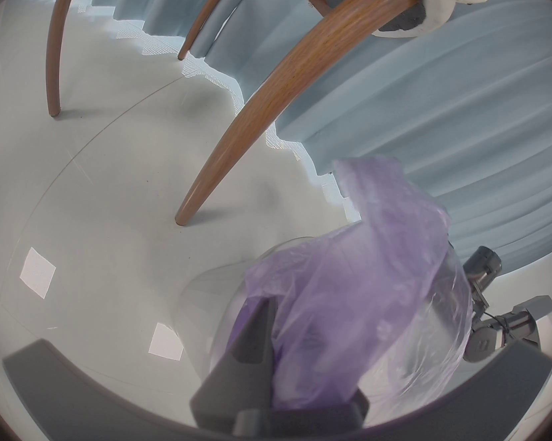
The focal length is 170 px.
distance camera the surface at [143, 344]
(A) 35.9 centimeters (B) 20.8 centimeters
B

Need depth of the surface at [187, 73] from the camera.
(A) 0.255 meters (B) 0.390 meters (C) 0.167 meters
B

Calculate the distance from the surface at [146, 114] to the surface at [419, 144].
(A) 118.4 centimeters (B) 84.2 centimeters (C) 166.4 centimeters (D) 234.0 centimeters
B

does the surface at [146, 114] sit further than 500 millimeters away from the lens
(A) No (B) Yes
A

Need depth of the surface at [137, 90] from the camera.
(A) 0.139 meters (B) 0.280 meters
B

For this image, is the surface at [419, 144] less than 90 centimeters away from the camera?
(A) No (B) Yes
B

